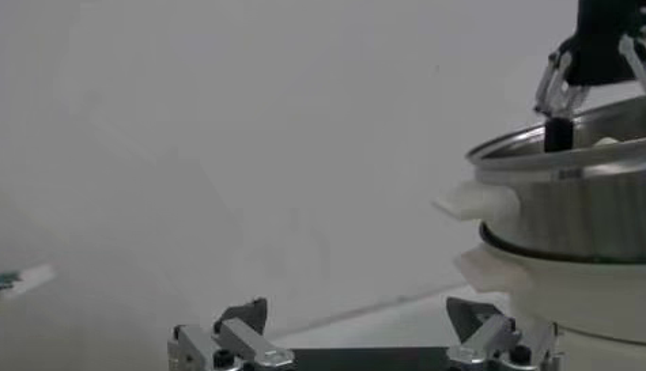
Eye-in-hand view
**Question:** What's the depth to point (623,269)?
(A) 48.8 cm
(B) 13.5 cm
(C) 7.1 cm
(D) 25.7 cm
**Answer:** (D) 25.7 cm

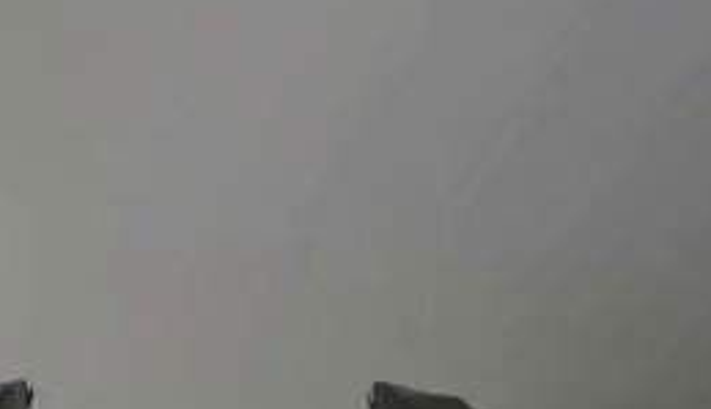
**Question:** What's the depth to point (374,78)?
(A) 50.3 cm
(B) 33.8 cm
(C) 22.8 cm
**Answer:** (A) 50.3 cm

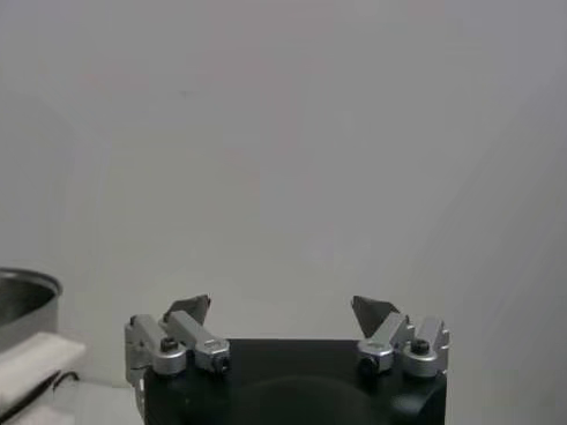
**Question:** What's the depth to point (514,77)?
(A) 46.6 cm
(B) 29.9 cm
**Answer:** (A) 46.6 cm

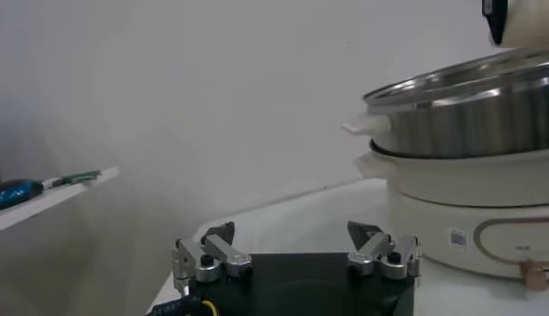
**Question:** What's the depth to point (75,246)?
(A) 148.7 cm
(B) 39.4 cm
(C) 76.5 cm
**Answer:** (C) 76.5 cm

